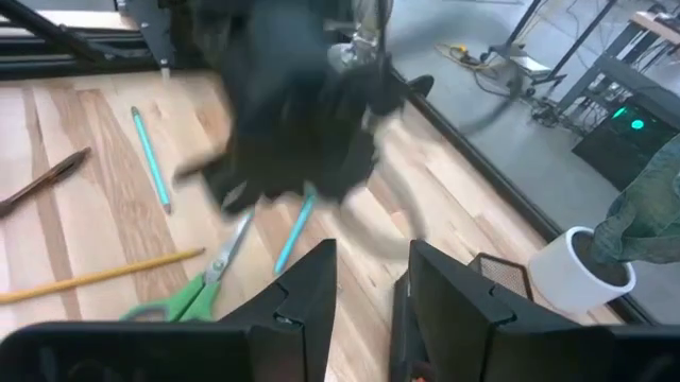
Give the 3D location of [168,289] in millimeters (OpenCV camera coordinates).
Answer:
(-169, 94, 336)

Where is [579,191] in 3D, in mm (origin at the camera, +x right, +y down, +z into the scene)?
(1564, -11, 2247)

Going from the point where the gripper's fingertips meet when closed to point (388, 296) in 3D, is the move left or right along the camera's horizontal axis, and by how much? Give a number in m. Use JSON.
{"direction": "right", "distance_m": 0.044}

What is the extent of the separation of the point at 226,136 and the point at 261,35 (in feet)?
1.14

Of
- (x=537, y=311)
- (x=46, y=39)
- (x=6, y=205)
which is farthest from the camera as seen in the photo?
(x=46, y=39)

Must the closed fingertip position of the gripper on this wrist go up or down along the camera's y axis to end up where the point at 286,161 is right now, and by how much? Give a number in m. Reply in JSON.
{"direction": "up", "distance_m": 0.034}

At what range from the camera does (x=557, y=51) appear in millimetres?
2874

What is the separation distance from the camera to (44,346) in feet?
0.12

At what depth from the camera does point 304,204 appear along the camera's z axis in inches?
17.51

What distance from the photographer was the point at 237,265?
37.2cm

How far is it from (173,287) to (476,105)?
8.789 ft

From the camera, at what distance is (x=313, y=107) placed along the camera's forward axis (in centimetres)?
16.0

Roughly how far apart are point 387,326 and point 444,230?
0.18 m

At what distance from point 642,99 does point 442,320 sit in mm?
2962

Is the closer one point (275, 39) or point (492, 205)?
point (275, 39)

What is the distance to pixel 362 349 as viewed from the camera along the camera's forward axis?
352mm

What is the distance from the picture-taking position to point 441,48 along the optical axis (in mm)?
3050

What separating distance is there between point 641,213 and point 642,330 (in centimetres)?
43.0

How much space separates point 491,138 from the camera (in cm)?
238.2

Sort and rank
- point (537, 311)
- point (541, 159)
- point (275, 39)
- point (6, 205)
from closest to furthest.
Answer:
point (537, 311) → point (275, 39) → point (6, 205) → point (541, 159)

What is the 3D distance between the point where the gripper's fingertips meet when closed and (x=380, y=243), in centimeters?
34.2

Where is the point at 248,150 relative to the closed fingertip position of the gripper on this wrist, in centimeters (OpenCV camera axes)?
(-5.4, -3.9, 5.2)

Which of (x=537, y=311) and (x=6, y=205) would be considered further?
(x=6, y=205)

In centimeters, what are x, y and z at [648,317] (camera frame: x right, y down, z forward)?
(42.2, 17.1, 47.0)

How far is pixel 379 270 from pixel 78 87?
0.47 meters

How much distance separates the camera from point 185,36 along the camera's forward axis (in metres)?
0.54

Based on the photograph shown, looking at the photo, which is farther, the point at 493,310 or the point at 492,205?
the point at 492,205
